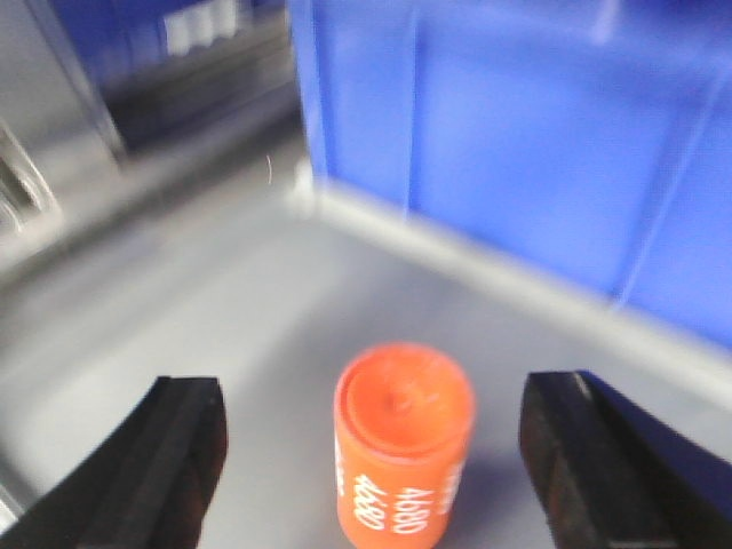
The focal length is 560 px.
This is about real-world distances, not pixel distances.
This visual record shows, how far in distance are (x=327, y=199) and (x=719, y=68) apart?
236 millimetres

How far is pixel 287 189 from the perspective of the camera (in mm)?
397

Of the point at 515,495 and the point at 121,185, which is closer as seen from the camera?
the point at 515,495

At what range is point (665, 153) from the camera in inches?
9.57

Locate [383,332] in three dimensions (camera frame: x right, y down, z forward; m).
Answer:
(0.010, 0.041, 0.302)

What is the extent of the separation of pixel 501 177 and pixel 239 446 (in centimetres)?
18.8

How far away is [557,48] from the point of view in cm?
24.1

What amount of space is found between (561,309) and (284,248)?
16.6 cm

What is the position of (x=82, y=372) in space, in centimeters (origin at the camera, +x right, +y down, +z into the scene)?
(-14.1, 5.8, 28.6)

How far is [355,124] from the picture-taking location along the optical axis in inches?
13.65

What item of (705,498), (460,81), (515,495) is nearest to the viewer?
(705,498)

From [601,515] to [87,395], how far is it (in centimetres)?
26.4

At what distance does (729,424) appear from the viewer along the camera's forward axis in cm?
26.0

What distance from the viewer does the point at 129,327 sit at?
1.013 feet

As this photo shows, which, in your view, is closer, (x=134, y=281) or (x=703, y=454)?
(x=703, y=454)

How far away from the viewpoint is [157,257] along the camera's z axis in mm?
348

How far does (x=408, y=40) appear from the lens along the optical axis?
28.5 centimetres

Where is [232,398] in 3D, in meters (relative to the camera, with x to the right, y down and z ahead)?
(-0.064, 0.069, 0.275)

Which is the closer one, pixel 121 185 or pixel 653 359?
pixel 653 359

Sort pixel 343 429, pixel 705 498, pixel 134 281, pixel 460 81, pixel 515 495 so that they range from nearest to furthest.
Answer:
pixel 705 498, pixel 343 429, pixel 515 495, pixel 460 81, pixel 134 281

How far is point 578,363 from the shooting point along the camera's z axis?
28.7 centimetres

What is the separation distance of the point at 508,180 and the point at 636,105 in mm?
78

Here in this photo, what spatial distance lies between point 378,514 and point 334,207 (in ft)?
0.73
